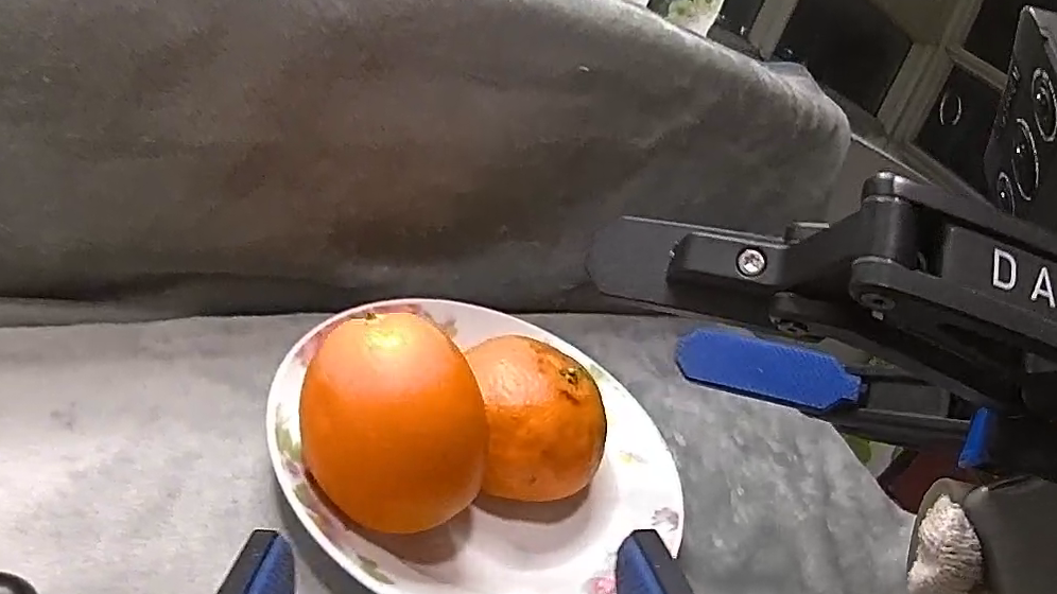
Question: Is the orange seen at [388, 407] small enough across to fit between gripper fingers set to 0.03 m?
Answer: No

Question: Camera directions only: what left/right, up/down and forward/back move takes the orange seen at [388, 407] to the floral plate seen at [523, 575]? (in metres)
Answer: 0.049 m to the right, 0.070 m down and 0.042 m forward

